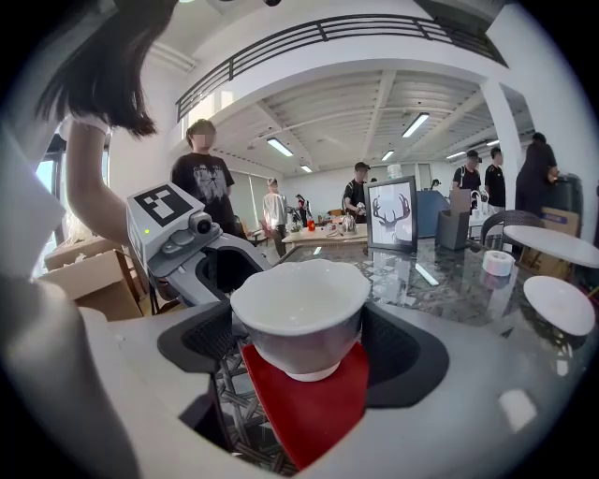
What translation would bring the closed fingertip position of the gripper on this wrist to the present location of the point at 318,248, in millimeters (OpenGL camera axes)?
(82, 5, -420)

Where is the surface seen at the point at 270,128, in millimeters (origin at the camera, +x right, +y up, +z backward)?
(-615, 2304, -2590)

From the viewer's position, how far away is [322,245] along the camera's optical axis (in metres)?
0.551

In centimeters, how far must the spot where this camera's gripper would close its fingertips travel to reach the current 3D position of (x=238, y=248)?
10.5

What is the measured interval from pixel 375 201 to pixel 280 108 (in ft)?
9.008

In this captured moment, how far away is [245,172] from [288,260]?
4587 millimetres

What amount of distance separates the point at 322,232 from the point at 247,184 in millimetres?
3646

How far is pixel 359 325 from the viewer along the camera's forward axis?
7.3 centimetres

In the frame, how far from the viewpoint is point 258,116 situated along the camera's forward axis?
2.118 m

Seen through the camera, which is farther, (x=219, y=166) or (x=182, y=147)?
(x=182, y=147)

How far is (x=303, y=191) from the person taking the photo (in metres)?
5.051

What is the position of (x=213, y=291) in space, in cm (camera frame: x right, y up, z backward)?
(-8.2, -5.4, -12.0)

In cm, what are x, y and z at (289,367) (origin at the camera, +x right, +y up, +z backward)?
(-0.5, -8.0, -6.8)

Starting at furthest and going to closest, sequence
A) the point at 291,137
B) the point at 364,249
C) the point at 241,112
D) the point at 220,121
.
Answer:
the point at 291,137, the point at 241,112, the point at 220,121, the point at 364,249

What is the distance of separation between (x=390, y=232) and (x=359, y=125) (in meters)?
3.629

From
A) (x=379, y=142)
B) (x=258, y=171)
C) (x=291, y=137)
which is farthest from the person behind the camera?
(x=258, y=171)

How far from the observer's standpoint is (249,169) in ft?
14.106

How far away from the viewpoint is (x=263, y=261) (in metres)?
0.178

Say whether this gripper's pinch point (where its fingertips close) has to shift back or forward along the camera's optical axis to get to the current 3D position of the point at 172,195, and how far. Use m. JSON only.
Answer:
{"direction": "forward", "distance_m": 0.027}

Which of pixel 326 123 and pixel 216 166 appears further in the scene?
pixel 326 123

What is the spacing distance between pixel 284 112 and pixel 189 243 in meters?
3.036

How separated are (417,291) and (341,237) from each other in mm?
1250

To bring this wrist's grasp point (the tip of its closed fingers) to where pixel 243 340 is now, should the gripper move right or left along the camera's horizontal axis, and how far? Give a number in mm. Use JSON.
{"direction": "left", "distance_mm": 71}

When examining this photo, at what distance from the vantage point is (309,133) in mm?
2998

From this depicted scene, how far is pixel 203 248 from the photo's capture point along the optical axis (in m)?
0.152

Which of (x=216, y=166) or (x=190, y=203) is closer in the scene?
(x=190, y=203)

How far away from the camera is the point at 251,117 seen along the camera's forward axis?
2.105m
